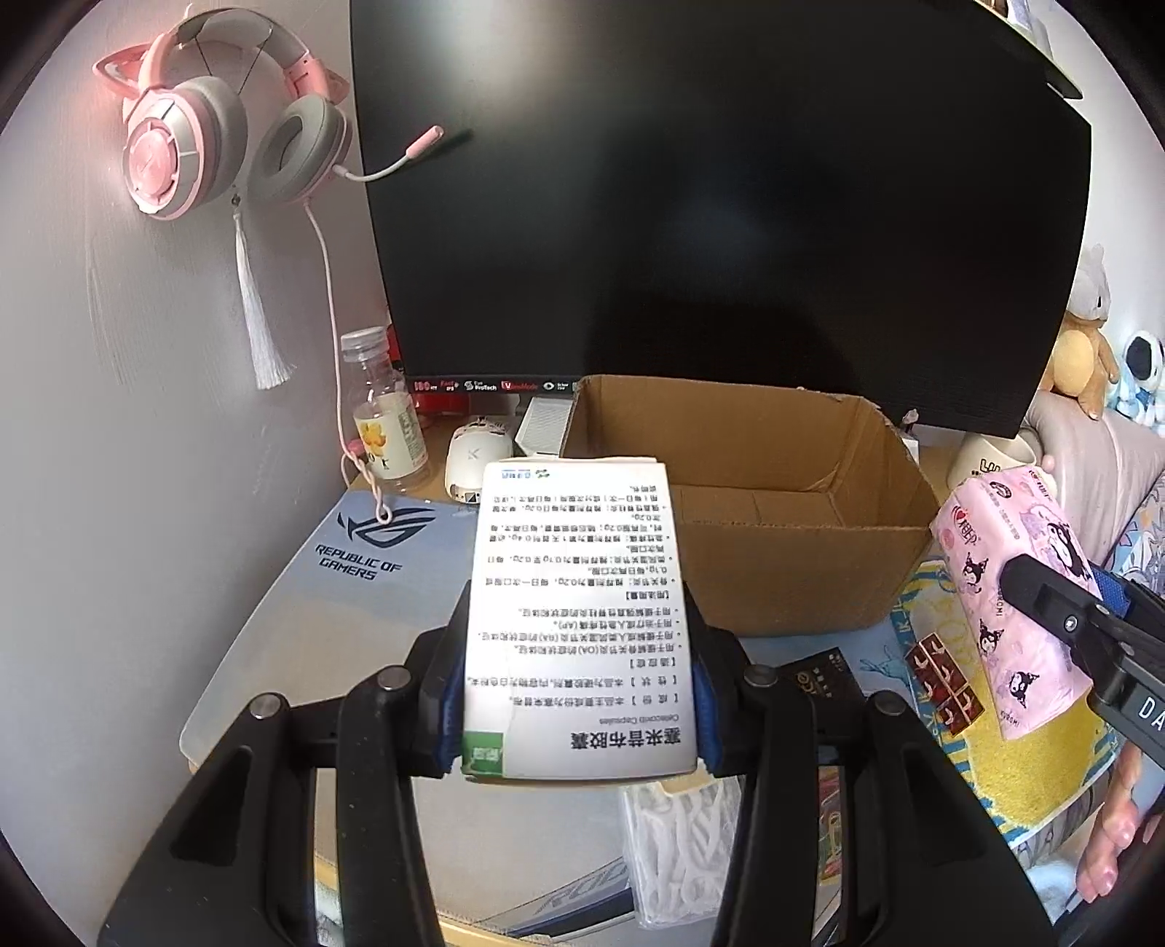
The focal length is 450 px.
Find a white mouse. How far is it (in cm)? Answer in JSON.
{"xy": [479, 442], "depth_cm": 39.4}
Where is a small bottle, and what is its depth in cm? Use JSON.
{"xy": [378, 395], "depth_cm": 35.3}
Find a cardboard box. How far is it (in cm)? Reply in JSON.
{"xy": [802, 504], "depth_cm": 35.9}
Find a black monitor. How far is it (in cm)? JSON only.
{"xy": [831, 195], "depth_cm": 21.6}
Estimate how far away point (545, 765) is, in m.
0.070
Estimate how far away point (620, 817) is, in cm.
18.0
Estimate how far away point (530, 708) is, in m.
0.076
